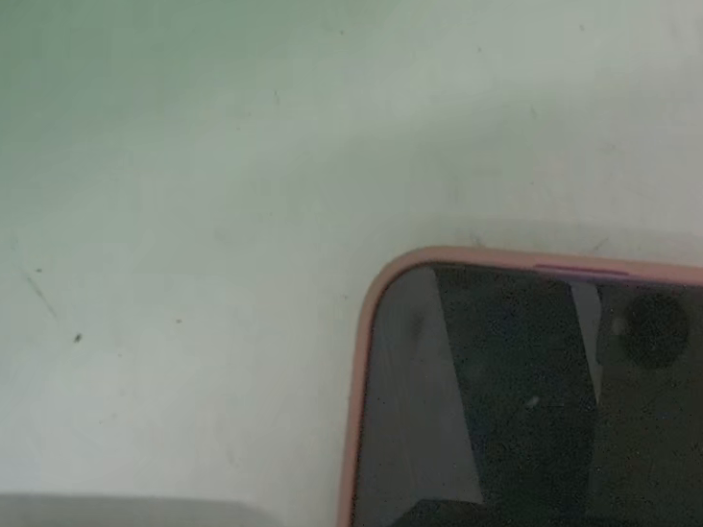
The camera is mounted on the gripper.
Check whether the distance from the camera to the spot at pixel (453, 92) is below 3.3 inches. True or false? False
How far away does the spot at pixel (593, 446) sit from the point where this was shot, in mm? It's 100 millimetres away.
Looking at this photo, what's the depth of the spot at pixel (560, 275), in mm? 104 millimetres.
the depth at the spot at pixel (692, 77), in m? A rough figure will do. Approximately 0.10 metres.
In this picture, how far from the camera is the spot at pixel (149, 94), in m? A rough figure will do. Maybe 0.14 metres.
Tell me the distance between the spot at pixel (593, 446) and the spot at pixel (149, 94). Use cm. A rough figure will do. Looks like 11 centimetres.
